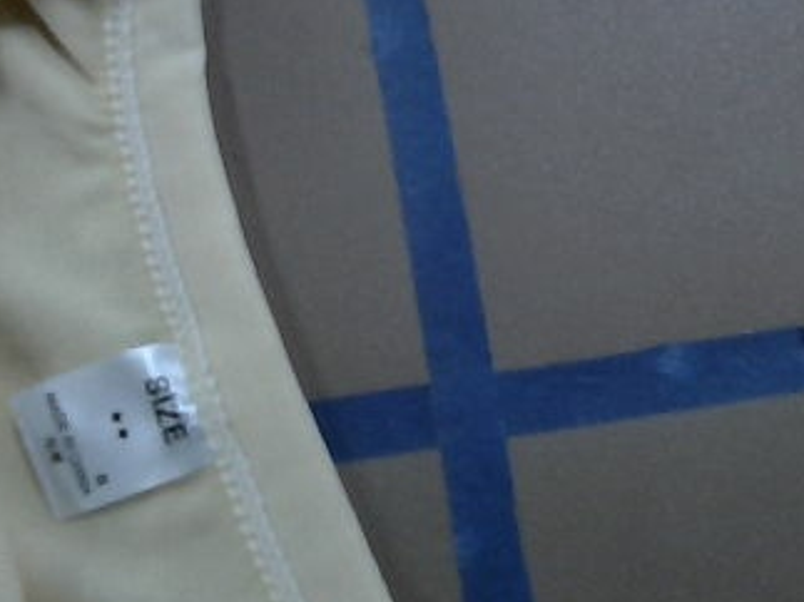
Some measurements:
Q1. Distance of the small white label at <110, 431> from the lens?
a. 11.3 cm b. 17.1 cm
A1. b

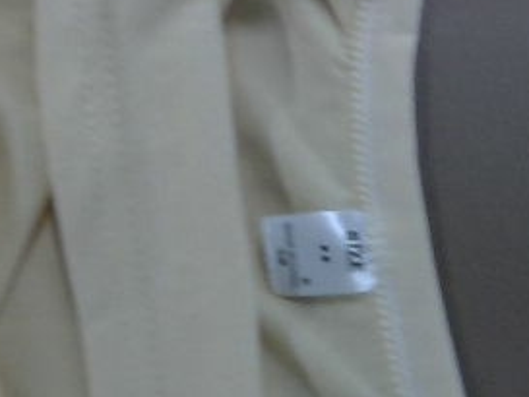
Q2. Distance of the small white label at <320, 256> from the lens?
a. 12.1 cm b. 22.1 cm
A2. b

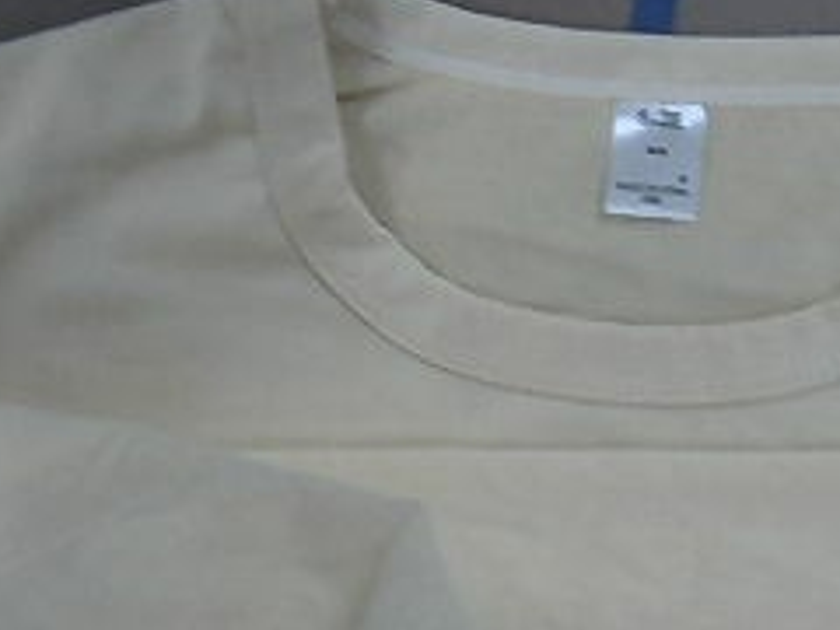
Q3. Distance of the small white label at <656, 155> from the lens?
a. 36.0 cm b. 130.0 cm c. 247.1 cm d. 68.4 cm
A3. a

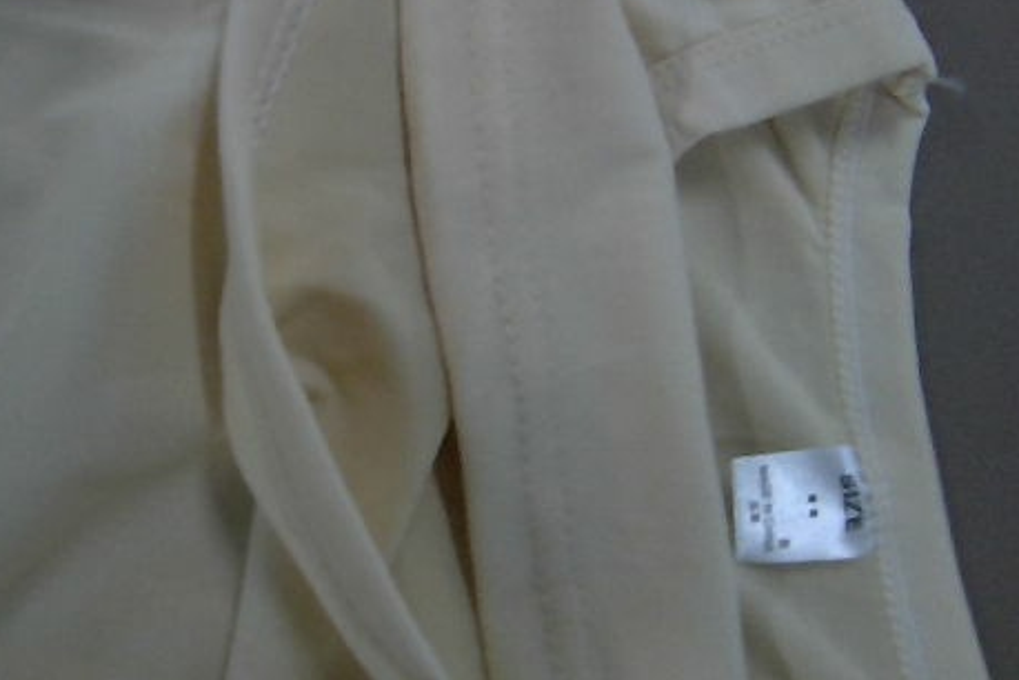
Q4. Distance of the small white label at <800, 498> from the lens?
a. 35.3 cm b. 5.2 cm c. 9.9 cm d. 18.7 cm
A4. d

